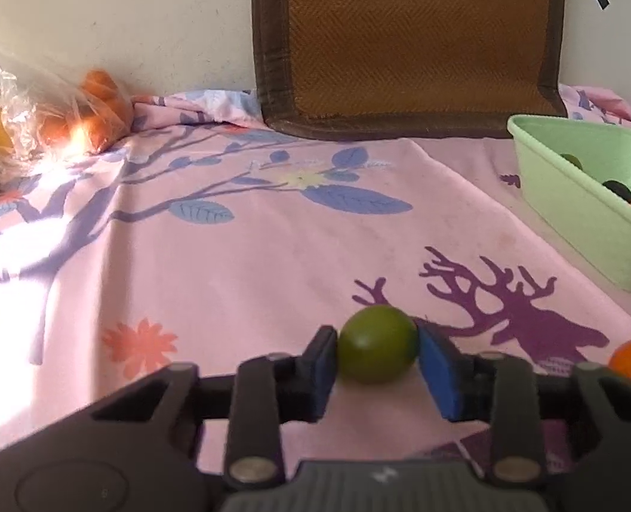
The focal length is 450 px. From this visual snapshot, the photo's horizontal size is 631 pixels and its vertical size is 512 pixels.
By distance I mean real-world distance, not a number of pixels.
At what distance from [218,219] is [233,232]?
0.016 m

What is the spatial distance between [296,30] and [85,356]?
14.06 inches

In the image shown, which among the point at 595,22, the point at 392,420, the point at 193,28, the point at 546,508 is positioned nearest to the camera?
the point at 546,508

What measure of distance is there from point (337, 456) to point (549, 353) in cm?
10.2

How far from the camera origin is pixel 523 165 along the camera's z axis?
266mm

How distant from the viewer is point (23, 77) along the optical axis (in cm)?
28.1

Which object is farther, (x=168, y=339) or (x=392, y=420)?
(x=168, y=339)

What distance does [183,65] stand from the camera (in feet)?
1.302

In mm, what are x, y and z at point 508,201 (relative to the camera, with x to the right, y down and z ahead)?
(131, -37, 282)

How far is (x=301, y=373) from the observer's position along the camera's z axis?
0.107 m

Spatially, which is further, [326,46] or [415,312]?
[326,46]

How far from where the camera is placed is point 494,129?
0.420 meters

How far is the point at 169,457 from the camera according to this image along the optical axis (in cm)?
6.5

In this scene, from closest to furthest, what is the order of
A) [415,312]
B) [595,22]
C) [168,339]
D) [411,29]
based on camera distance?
[168,339], [415,312], [411,29], [595,22]

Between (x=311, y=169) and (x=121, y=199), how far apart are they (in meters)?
0.133

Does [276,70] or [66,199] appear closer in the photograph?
[66,199]

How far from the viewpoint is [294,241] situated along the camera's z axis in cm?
23.1

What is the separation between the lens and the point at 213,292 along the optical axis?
195mm

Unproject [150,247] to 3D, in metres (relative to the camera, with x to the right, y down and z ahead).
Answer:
(-0.086, -0.004, 0.220)

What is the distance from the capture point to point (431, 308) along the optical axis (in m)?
0.193

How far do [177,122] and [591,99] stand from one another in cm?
53.4

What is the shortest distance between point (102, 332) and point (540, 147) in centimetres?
24.8

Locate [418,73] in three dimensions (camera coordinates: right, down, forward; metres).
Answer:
(0.106, -0.196, 0.440)
